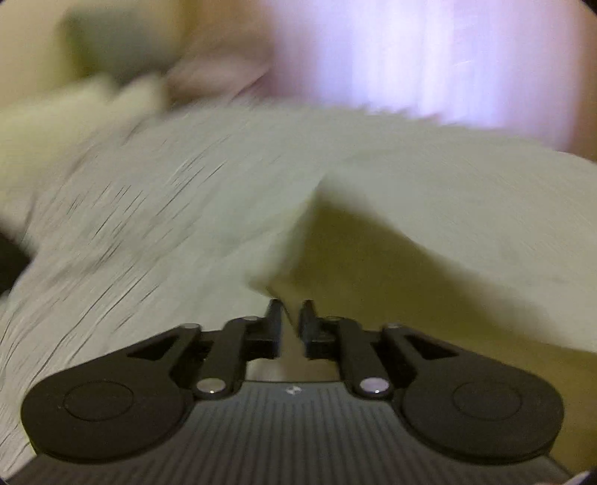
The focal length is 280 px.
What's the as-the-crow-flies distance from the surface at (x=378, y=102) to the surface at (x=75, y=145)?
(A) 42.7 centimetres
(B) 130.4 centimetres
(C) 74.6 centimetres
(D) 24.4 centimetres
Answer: B
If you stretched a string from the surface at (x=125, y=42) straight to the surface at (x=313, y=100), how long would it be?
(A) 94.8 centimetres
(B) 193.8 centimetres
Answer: A
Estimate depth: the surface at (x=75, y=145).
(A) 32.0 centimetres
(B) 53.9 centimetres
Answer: B
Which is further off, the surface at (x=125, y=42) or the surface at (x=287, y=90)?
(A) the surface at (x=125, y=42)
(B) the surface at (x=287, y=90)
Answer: B
